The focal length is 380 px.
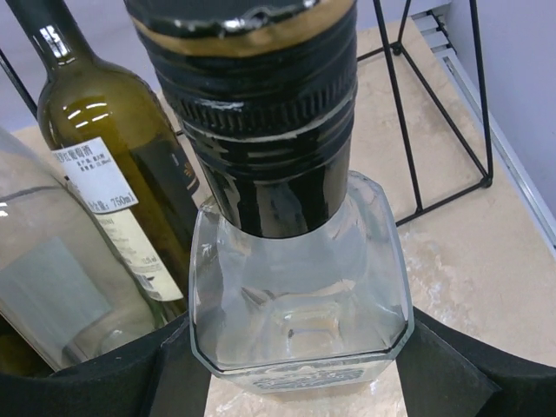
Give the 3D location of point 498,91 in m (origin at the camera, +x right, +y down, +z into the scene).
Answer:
(0.265, -0.141, 0.432)

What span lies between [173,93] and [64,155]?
207mm

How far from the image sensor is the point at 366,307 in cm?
9.7

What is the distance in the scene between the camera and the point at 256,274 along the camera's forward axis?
0.10 metres

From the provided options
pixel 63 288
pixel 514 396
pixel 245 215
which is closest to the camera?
pixel 514 396

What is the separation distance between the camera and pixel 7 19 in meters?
0.36

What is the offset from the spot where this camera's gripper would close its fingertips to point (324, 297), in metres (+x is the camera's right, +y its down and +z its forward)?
(0.002, -0.015, -0.048)

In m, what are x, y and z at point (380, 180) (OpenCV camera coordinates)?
(0.109, -0.030, 0.393)

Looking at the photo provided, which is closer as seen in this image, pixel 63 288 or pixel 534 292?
pixel 63 288

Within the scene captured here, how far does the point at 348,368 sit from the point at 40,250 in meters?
0.24

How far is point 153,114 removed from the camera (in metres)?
0.25

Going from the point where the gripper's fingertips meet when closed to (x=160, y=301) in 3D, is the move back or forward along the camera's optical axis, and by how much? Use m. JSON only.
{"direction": "forward", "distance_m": 0.141}

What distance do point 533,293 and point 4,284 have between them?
0.43 m

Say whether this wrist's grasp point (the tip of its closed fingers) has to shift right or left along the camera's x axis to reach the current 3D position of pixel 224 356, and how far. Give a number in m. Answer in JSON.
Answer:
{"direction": "left", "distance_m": 0.025}

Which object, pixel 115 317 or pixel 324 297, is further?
pixel 115 317

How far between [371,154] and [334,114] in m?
0.35

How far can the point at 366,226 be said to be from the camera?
0.10m

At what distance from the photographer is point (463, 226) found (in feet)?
1.21

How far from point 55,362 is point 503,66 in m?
0.52

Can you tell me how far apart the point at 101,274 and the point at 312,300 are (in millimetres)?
228

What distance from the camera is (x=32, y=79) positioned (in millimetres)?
413

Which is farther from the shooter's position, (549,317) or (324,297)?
(549,317)

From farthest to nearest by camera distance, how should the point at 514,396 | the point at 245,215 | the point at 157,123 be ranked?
the point at 157,123 > the point at 245,215 > the point at 514,396

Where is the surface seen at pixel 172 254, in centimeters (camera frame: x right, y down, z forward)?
(-7.2, 3.2, 26.8)

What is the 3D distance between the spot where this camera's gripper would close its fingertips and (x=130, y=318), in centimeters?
19.9

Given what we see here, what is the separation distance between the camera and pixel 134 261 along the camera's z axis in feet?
0.88

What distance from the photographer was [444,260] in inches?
14.13
